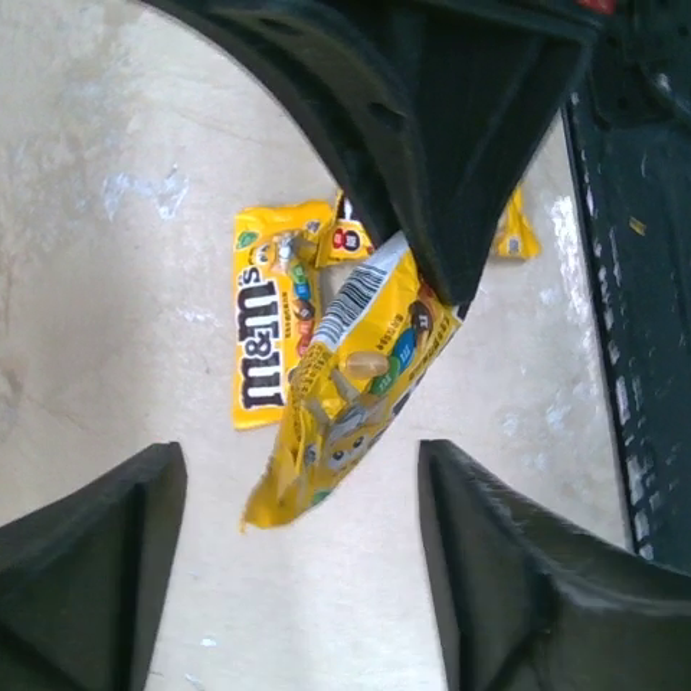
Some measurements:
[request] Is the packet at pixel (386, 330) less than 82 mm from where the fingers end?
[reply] Yes
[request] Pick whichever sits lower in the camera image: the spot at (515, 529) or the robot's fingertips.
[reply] The spot at (515, 529)
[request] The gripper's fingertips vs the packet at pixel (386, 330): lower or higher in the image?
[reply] Lower
